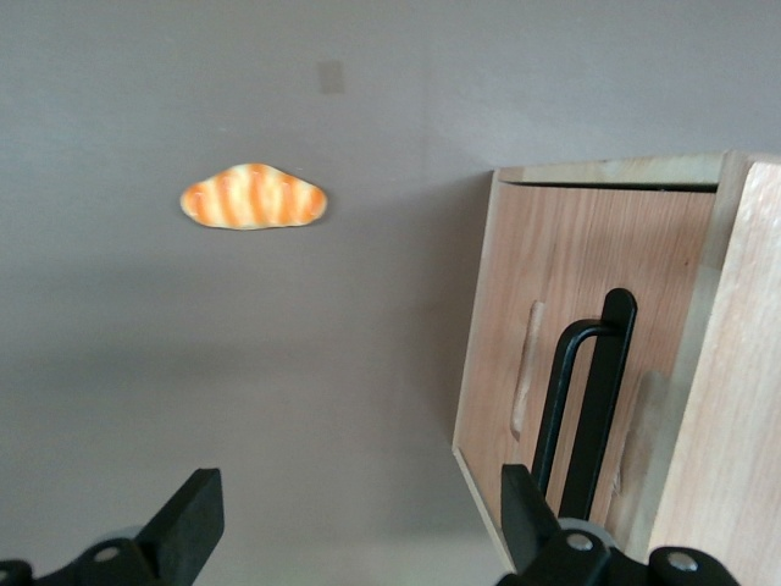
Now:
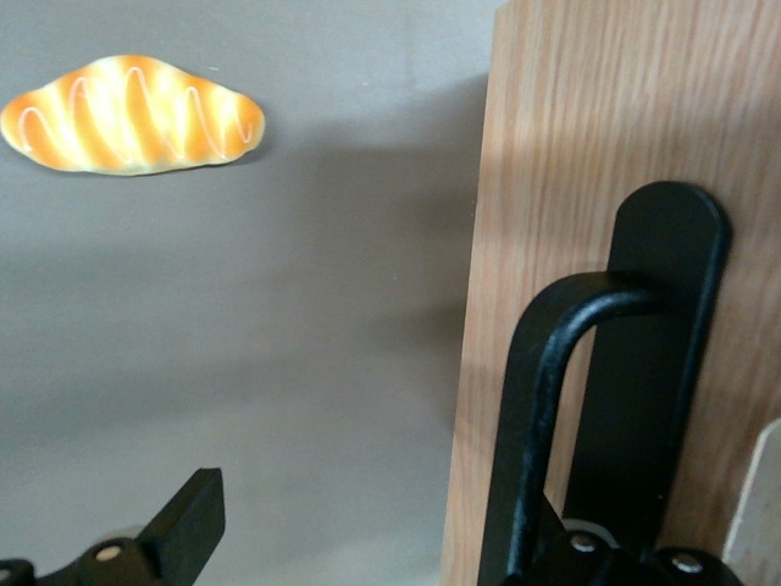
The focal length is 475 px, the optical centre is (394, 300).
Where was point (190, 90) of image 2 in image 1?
[284, 185]
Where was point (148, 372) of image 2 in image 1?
[238, 353]
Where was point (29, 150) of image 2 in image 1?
[194, 215]
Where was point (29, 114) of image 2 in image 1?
[197, 195]
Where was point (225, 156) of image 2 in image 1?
[300, 222]
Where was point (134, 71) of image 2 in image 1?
[254, 174]
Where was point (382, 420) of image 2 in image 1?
[390, 408]
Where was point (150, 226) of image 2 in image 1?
[251, 260]
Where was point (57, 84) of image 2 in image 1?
[213, 179]
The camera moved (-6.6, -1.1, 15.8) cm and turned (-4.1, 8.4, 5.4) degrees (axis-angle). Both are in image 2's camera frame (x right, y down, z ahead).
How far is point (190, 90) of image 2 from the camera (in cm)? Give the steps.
Match in image 1: (284, 185)
Lens distortion: small
With the camera's turn undone = (284, 185) rotated by (4.1, -8.4, -5.4) degrees = (191, 157)
Disparity in y = 157 - 90 = 67 px
Pixels from centre = 157 - 300 = -143 px
Depth = (focal length * move down - pixels from centre * move ahead) / disparity = (475 * (-1.1) - (-143) * 15.8) / 67 = (-522.5 - (-2259.4)) / 67 = 1736.9 / 67 = 25.9 cm
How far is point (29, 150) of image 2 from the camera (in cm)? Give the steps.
Match in image 1: (194, 215)
Lens distortion: small
With the camera's turn undone = (194, 215) rotated by (4.1, -8.4, -5.4) degrees = (92, 196)
Disparity in x = 92 - 29 = 63 px
Pixels from centre = 92 - 394 = -302 px
Depth = (focal length * move right - pixels from centre * move ahead) / disparity = (475 * (-6.6) - (-302) * 15.8) / 63 = (-3135 - (-4771.6)) / 63 = 1636.6 / 63 = 26.0 cm
